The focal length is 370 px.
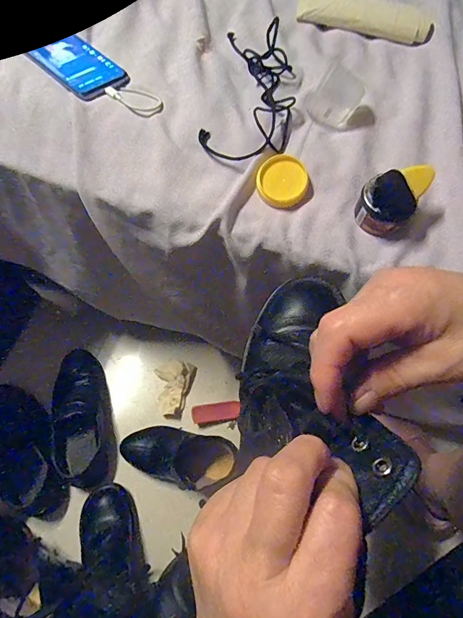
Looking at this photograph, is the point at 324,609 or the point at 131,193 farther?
the point at 131,193

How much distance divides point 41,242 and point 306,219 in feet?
1.402

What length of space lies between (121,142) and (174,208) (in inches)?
3.95

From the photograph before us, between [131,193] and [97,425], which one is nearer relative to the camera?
[131,193]

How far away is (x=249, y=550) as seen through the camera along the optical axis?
0.144m

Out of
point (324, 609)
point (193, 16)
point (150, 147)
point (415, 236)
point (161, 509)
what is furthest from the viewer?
point (161, 509)

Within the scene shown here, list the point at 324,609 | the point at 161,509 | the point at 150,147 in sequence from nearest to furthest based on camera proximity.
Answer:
the point at 324,609 → the point at 150,147 → the point at 161,509

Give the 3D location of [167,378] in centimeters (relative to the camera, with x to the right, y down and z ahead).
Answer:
(-13.8, 15.1, 80.6)

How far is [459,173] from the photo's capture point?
1.325 feet

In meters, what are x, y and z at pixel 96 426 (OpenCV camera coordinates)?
(-0.278, 0.242, 0.765)

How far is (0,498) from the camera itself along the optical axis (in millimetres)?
648

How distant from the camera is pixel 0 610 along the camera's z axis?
1.844 feet

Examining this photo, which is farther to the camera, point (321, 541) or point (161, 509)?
point (161, 509)

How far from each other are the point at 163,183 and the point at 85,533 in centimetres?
60.8

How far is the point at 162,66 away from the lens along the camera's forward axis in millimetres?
476

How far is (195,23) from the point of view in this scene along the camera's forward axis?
50.1 centimetres

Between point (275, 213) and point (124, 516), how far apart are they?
2.030ft

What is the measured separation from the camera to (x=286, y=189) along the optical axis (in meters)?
0.406

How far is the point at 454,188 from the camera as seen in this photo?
39.6cm

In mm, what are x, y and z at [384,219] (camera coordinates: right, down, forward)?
(157, -92, 380)

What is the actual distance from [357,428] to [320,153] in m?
0.336

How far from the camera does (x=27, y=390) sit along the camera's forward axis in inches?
29.62

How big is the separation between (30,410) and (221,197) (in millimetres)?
599
